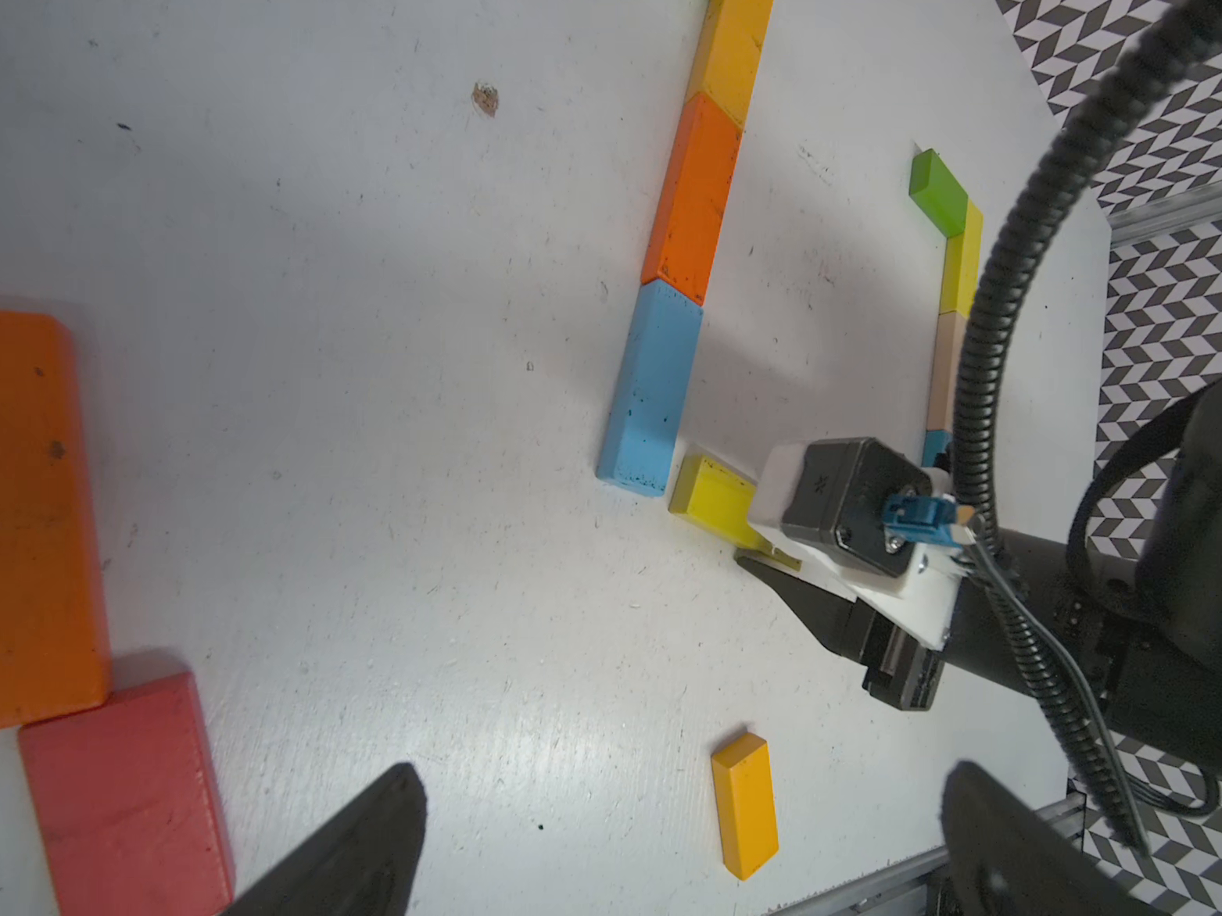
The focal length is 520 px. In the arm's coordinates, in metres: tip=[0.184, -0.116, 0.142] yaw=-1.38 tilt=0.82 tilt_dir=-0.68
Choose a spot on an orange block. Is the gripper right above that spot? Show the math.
Orange block: at (706, 148)
Spot straight below the gripper: (438, 630)
Error right in the image ~ 0.114 m
Error up in the image ~ 0.200 m
Image right, in the arm's axes = (cos(yaw), sin(yaw)) = (cos(-1.38), sin(-1.38)) = (0.190, -0.982)
Image up, in the arm's axes = (-sin(yaw), cos(yaw)) = (0.982, 0.190)
Move = error right * image right + error up * image up = 0.114 * (0.190, -0.982) + 0.200 * (0.982, 0.190) = (0.218, -0.074) m
Goal = tip + move = (0.184, -0.116) + (0.218, -0.074) = (0.402, -0.190) m
Distance to move = sqrt(0.218**2 + (-0.074)**2) = 0.230 m
Lined up (within 0.02 m)? 0.230 >= 0.02, so no
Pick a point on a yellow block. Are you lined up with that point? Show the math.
Yellow block: at (743, 764)
Spot straight below the gripper: (438, 630)
Error right in the image ~ 0.151 m
Error up in the image ~ -0.087 m
Image right, in the arm's axes = (cos(yaw), sin(yaw)) = (cos(-1.38), sin(-1.38)) = (0.190, -0.982)
Image up, in the arm's axes = (-sin(yaw), cos(yaw)) = (0.982, 0.190)
Move = error right * image right + error up * image up = 0.151 * (0.190, -0.982) + (-0.087) * (0.982, 0.190) = (-0.057, -0.165) m
Goal = tip + move = (0.184, -0.116) + (-0.057, -0.165) = (0.127, -0.281) m
Distance to move = sqrt((-0.057)**2 + (-0.165)**2) = 0.175 m
Lined up (within 0.02 m)? 0.175 >= 0.02, so no
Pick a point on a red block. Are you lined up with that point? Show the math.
Red block: at (117, 764)
Spot straight below the gripper: (438, 630)
Error right in the image ~ -0.083 m
Error up in the image ~ -0.018 m
Image right, in the arm's axes = (cos(yaw), sin(yaw)) = (cos(-1.38), sin(-1.38)) = (0.190, -0.982)
Image up, in the arm's axes = (-sin(yaw), cos(yaw)) = (0.982, 0.190)
Move = error right * image right + error up * image up = -0.083 * (0.190, -0.982) + (-0.018) * (0.982, 0.190) = (-0.033, 0.078) m
Goal = tip + move = (0.184, -0.116) + (-0.033, 0.078) = (0.151, -0.038) m
Distance to move = sqrt((-0.033)**2 + 0.078**2) = 0.085 m
Lined up (within 0.02 m)? 0.085 >= 0.02, so no
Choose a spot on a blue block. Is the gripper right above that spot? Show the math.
Blue block: at (664, 324)
Spot straight below the gripper: (438, 630)
Error right in the image ~ 0.092 m
Error up in the image ~ 0.118 m
Image right, in the arm's axes = (cos(yaw), sin(yaw)) = (cos(-1.38), sin(-1.38)) = (0.190, -0.982)
Image up, in the arm's axes = (-sin(yaw), cos(yaw)) = (0.982, 0.190)
Move = error right * image right + error up * image up = 0.092 * (0.190, -0.982) + 0.118 * (0.982, 0.190) = (0.133, -0.068) m
Goal = tip + move = (0.184, -0.116) + (0.133, -0.068) = (0.317, -0.184) m
Distance to move = sqrt(0.133**2 + (-0.068)**2) = 0.149 m
Lined up (within 0.02 m)? 0.149 >= 0.02, so no
